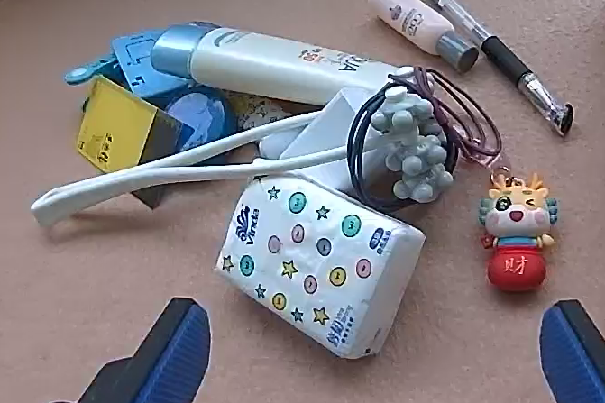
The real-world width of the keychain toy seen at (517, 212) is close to 0.026m.
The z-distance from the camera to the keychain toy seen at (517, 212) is 0.211m.
